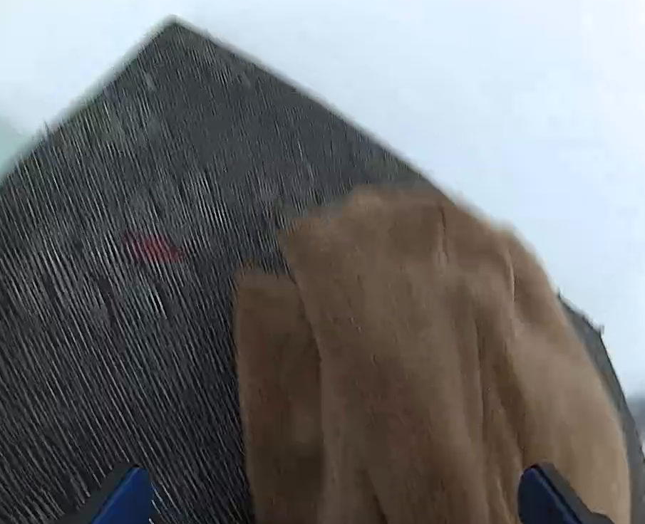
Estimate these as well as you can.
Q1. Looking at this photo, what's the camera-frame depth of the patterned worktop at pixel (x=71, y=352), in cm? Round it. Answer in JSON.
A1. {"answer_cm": 15}

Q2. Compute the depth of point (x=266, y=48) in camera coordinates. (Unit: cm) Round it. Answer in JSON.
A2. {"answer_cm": 37}

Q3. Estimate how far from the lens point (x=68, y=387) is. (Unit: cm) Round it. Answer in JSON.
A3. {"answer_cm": 14}

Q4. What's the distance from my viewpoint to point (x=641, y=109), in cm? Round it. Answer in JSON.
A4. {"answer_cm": 37}

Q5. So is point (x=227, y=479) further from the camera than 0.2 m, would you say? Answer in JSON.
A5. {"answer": false}

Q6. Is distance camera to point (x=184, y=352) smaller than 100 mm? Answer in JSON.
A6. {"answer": false}

